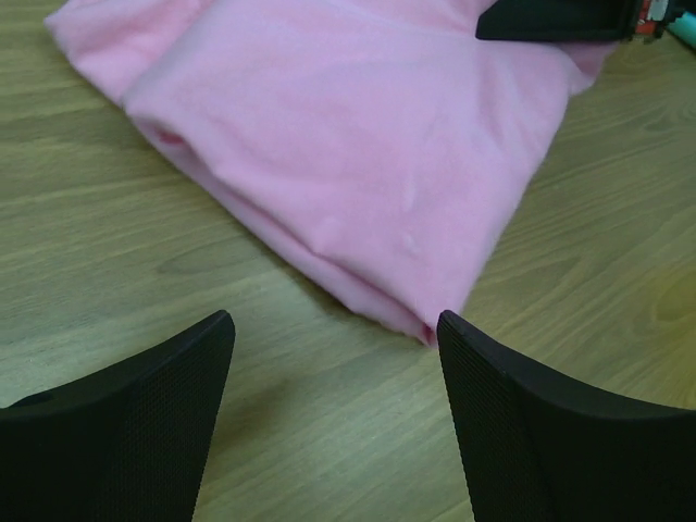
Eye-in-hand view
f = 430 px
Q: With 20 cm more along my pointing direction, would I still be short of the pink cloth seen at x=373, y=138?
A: no
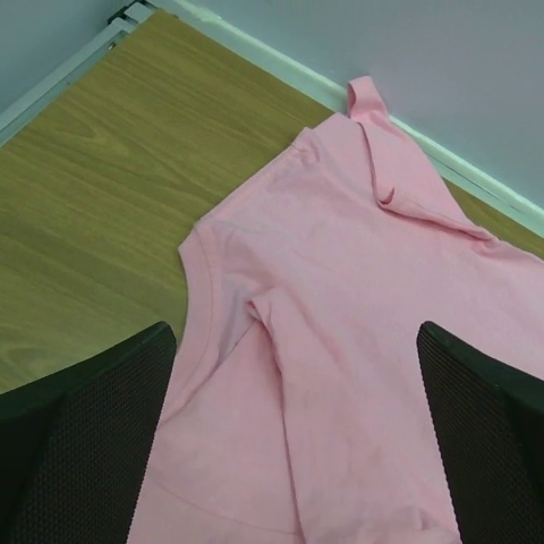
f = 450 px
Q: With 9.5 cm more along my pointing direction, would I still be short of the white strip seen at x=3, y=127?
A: yes
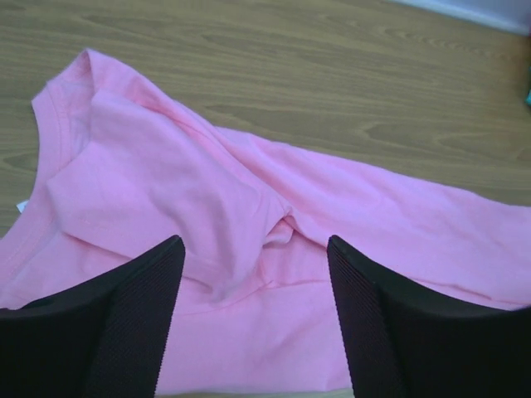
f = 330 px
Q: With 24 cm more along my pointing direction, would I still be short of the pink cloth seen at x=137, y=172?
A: no
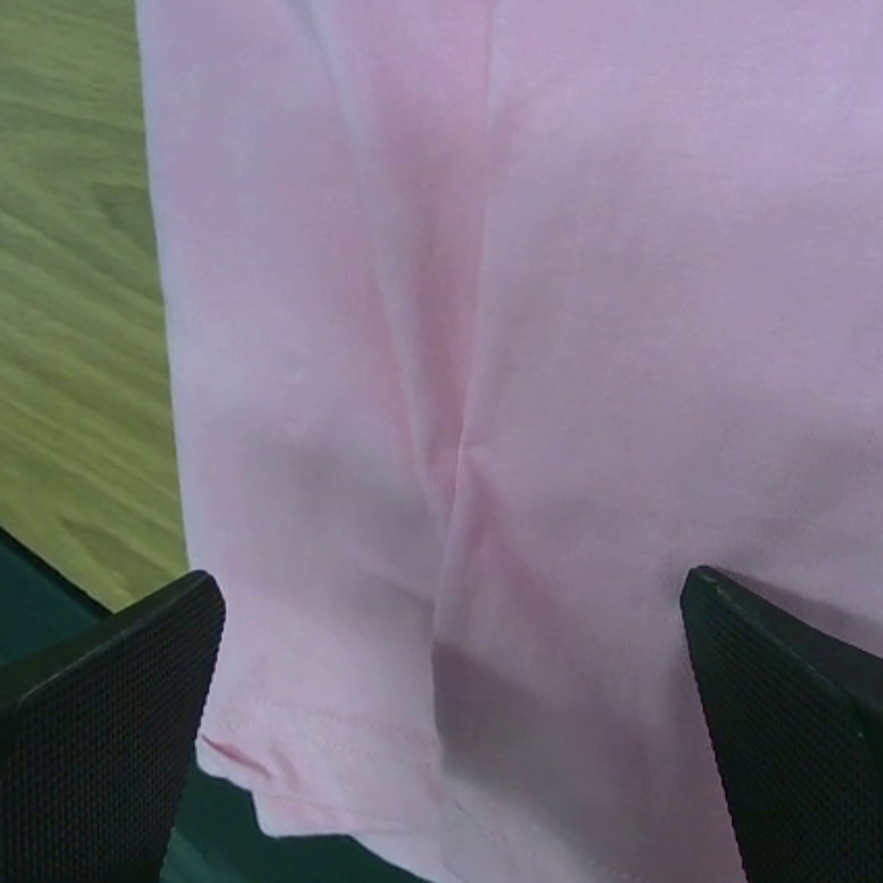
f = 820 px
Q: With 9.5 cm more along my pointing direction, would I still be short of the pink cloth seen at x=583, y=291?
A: no
